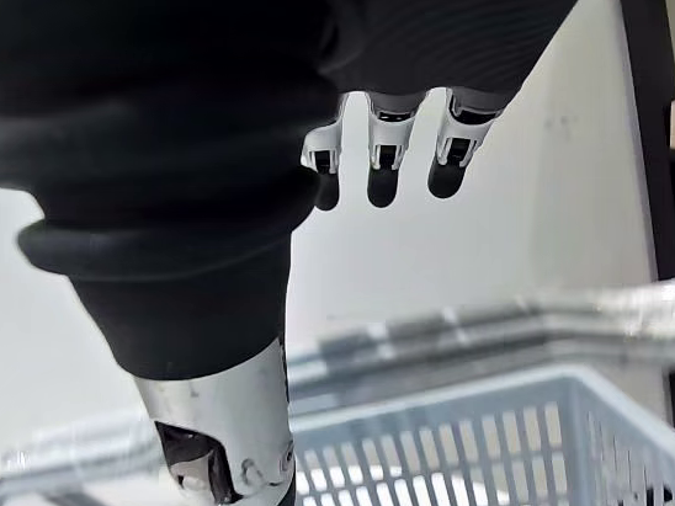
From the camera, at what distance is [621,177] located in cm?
62.3

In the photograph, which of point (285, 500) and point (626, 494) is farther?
point (626, 494)

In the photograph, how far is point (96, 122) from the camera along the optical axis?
47 mm

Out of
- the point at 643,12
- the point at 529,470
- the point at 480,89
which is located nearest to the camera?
the point at 480,89

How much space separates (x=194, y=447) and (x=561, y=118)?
2.282 feet

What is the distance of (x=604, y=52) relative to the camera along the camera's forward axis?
59.1 centimetres

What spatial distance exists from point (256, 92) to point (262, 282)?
0.104ft

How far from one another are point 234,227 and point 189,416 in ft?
0.13

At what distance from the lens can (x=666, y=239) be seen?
22.32 inches

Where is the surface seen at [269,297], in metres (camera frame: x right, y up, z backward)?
(-0.013, -0.008, -0.070)

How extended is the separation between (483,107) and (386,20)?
0.235 ft

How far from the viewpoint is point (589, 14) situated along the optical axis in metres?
0.58

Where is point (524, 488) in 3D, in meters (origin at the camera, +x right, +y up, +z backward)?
(0.134, -0.169, -0.257)

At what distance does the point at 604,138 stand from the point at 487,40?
69.0 cm

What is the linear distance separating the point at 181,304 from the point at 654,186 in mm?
707

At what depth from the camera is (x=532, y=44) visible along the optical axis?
7.9cm

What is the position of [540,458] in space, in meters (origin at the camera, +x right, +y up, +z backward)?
(0.148, -0.151, -0.263)

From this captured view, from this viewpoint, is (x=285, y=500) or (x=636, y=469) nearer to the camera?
(x=285, y=500)

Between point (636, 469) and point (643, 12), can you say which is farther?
point (643, 12)

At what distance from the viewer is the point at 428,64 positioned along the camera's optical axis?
7.7cm

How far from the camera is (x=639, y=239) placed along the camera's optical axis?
2.096 ft

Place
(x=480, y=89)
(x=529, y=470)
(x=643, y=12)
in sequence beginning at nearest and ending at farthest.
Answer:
1. (x=480, y=89)
2. (x=529, y=470)
3. (x=643, y=12)

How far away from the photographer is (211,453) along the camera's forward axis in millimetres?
75
